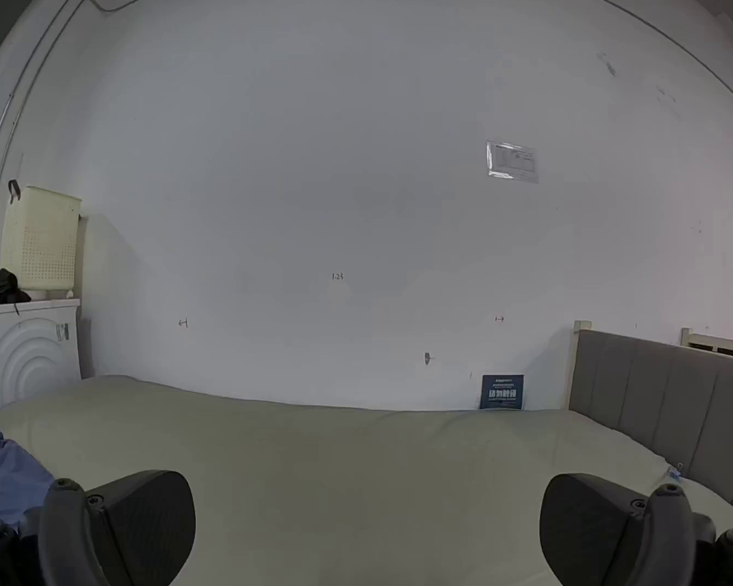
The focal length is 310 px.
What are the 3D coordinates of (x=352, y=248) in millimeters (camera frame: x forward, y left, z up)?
(1127, 50, 163)

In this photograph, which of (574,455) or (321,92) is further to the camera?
(321,92)

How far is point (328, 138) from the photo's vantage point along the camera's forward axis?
113.6 cm

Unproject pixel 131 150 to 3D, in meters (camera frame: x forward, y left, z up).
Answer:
(1.166, 1.162, 0.742)

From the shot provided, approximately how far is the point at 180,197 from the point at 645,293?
215.3 cm

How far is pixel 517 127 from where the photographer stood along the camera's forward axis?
1119 millimetres

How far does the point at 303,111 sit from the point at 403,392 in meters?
1.19

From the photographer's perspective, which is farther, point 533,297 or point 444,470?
point 533,297

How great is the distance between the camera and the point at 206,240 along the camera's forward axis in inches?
45.04

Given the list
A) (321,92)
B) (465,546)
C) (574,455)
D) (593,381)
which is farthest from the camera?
(321,92)

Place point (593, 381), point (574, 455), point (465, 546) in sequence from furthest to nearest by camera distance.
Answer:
point (593, 381)
point (574, 455)
point (465, 546)

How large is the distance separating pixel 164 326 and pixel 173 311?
79 mm

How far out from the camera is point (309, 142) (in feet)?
3.73

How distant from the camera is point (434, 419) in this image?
3.174 feet

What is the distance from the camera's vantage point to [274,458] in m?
0.64

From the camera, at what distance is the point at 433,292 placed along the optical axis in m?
1.12

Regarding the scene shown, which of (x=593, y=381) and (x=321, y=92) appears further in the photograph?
(x=321, y=92)

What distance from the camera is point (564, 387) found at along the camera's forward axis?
3.541 feet

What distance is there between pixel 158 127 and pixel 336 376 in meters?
1.44

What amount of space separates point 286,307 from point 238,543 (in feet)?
2.80

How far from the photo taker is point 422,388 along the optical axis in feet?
3.63

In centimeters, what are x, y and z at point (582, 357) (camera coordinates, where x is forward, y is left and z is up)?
(95.6, -80.5, -22.2)

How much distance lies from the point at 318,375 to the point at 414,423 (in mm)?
399
